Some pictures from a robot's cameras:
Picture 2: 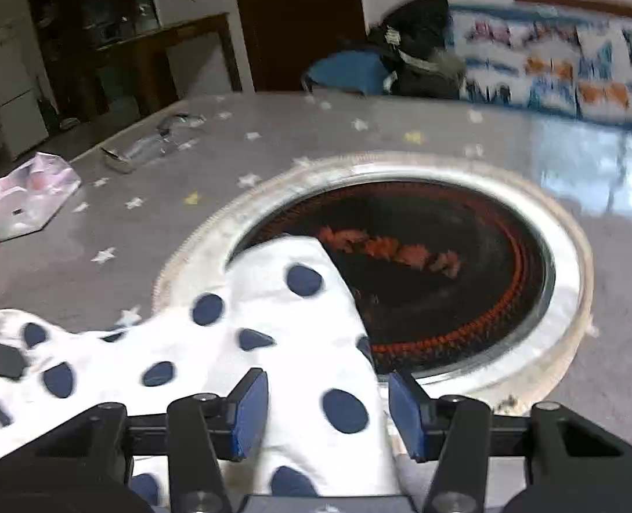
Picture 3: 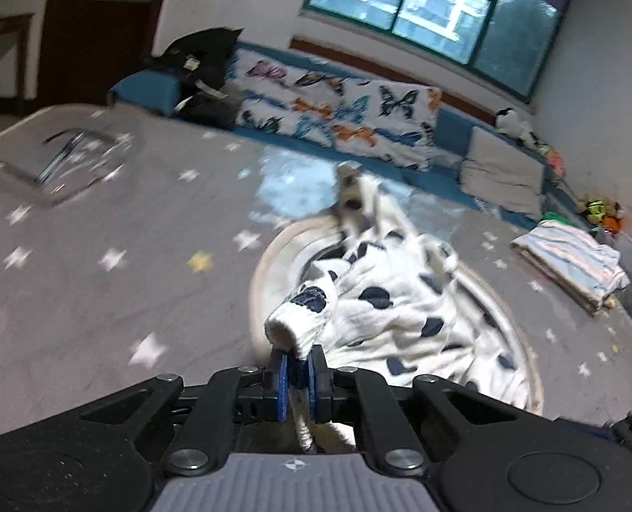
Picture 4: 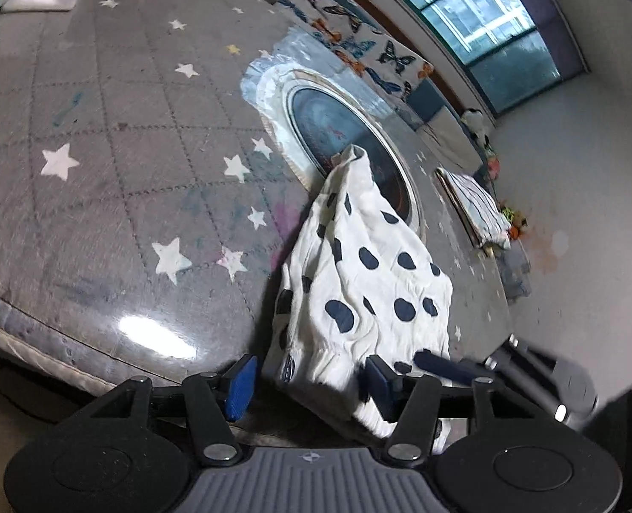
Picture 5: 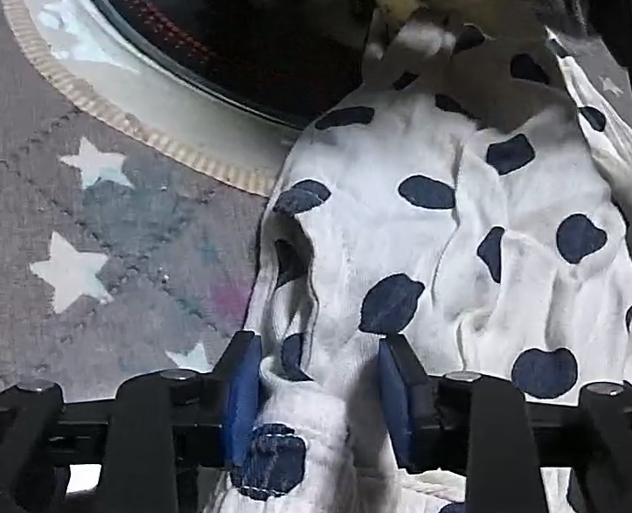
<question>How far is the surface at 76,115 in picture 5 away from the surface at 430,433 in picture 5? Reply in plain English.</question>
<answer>Roughly 171mm in a straight line.</answer>
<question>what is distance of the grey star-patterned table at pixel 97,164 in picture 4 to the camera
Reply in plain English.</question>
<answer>About 147mm.</answer>
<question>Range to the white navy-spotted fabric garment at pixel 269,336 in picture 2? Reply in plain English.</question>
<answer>Depth: 217mm.</answer>
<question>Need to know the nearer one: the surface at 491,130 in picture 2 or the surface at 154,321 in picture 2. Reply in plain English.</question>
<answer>Closer: the surface at 154,321 in picture 2</answer>
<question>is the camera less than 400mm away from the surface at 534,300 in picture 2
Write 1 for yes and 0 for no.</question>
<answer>1</answer>
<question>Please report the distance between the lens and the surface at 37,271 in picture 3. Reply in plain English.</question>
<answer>Close to 233mm.</answer>
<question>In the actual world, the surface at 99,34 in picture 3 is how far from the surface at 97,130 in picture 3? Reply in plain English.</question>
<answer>Approximately 2128mm.</answer>
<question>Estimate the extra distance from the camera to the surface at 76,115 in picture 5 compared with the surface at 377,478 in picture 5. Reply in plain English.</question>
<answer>The surface at 76,115 in picture 5 is farther by 68mm.</answer>
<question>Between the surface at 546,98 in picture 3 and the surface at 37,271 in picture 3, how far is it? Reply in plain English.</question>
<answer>My estimate is 3301mm.</answer>
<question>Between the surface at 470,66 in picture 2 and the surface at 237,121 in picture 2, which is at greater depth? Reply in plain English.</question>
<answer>The surface at 470,66 in picture 2 is further.</answer>
